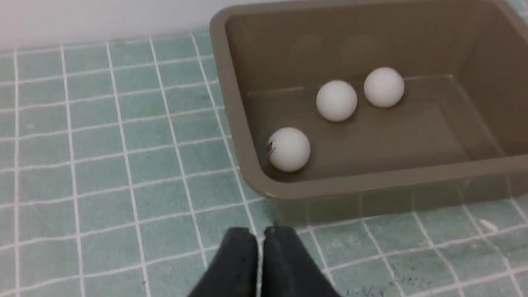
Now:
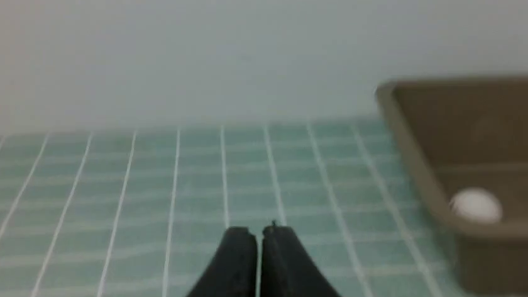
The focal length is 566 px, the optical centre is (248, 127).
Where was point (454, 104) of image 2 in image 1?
[281, 39]
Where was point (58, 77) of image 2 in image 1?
out of view
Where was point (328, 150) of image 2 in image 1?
[169, 75]
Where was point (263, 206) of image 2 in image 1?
[105, 145]
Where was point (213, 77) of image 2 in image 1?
[47, 2]
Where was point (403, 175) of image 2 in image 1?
[236, 103]
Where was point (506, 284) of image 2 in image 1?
[304, 218]
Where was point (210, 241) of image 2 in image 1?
[55, 187]
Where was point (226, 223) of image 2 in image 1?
[70, 166]
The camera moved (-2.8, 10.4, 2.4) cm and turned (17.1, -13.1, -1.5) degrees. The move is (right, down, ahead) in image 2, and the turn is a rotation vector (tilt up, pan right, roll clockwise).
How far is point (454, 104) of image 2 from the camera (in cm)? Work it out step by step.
Same point in image 1: (281, 39)
Lens distortion: small
Without the rotation = (281, 39) rotated by (-17.1, 13.1, 1.5) degrees = (416, 213)
Parallax in y = 213 - 104 = 109 px
Pixels from centre = 213 - 127 = 86 px
Depth = (focal length * move down - pixels from centre * move ahead) / parallax = (566 * 10.4 - 86 * 2.4) / 109 = (5886.4 - 206.4) / 109 = 5680 / 109 = 52.1 cm
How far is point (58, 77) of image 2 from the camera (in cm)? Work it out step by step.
Same point in image 1: out of view, so can't triangulate
Depth ~ 60.0 cm
